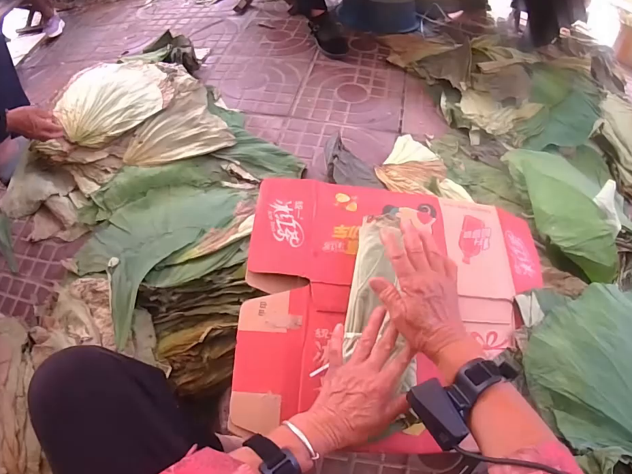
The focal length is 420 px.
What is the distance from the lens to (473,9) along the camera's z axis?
1.44 m

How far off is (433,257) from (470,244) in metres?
0.18

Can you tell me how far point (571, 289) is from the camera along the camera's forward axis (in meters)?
0.71

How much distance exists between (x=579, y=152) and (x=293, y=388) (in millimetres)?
1061

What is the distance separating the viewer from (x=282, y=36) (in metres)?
1.36

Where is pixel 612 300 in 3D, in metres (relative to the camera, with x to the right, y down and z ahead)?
(0.498, 0.090, 0.567)

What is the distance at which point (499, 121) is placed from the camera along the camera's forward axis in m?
1.06

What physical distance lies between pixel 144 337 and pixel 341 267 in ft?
1.13

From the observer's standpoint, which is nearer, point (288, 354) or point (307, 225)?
point (288, 354)

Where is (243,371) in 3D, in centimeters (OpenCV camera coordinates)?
(-9.3, 16.9, 50.4)

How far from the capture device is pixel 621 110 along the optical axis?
3.535ft

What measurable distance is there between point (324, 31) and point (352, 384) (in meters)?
1.22

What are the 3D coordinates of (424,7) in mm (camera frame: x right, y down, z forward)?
(419, -924, 1441)

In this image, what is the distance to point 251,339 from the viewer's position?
51.8cm

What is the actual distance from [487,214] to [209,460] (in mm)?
561

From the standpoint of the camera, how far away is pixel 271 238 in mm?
583

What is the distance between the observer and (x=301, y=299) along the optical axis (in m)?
0.54

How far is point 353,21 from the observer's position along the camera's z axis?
1.50 meters

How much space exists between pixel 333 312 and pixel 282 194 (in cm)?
20.4
